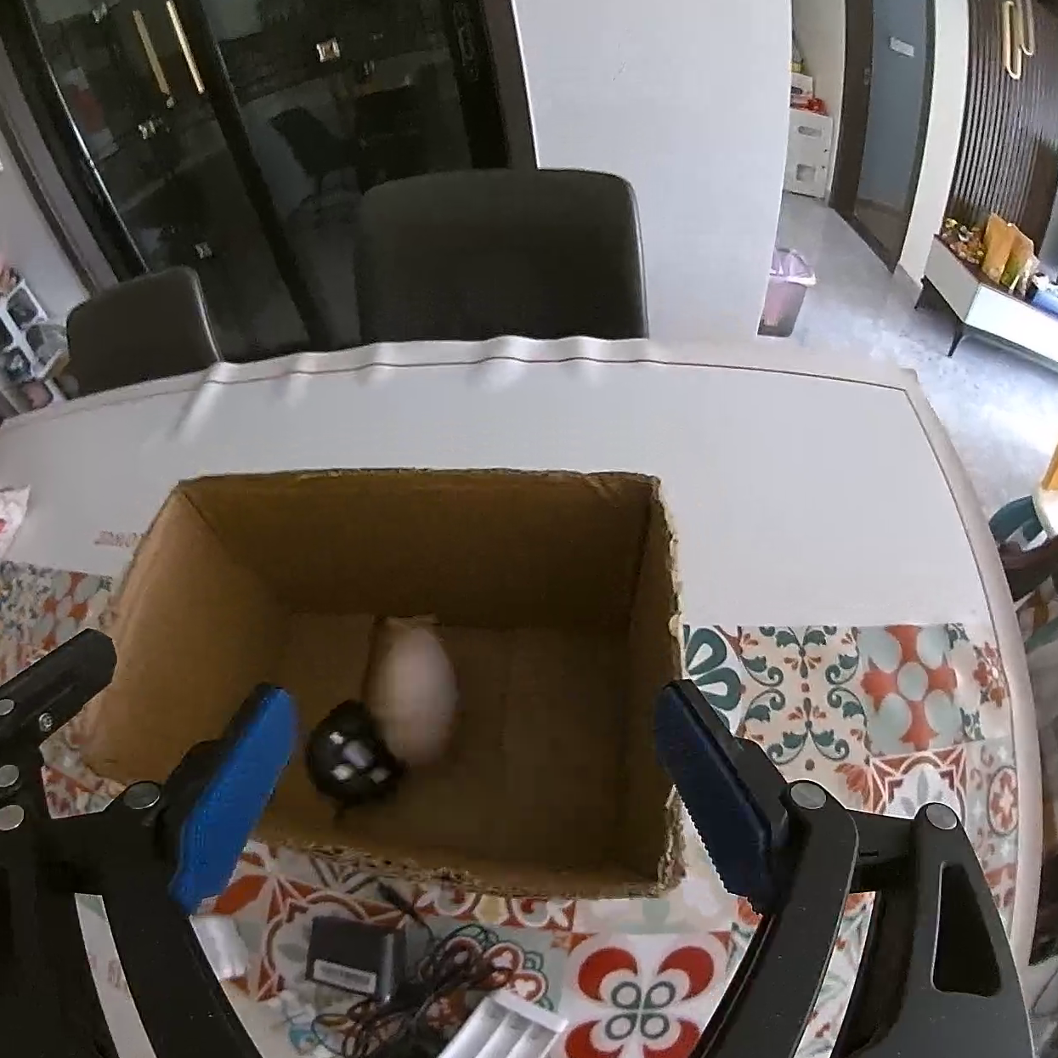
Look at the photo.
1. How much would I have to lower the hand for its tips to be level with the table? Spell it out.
Eighteen centimetres
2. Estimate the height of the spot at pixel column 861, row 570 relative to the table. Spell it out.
Zero centimetres
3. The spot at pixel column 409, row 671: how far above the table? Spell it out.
Five centimetres
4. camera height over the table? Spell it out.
Thirty-one centimetres
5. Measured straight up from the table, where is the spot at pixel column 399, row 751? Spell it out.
Four centimetres
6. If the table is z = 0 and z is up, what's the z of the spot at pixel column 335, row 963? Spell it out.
Three centimetres
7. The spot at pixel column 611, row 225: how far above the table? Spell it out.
Five centimetres
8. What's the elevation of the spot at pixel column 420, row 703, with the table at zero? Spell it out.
Four centimetres
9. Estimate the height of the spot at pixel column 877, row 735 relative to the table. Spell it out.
Zero centimetres
